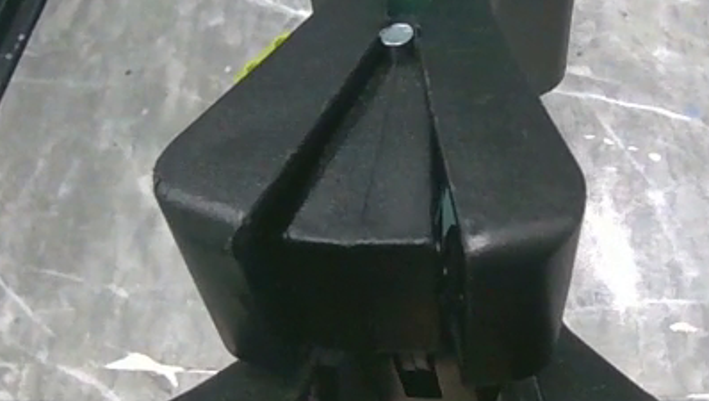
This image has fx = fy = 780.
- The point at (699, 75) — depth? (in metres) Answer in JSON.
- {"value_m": 0.327}
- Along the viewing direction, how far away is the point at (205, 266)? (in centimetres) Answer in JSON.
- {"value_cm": 8.0}
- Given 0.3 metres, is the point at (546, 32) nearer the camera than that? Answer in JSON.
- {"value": true}
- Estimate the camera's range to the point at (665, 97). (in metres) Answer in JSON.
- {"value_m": 0.326}
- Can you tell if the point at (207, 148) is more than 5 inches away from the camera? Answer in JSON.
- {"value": false}
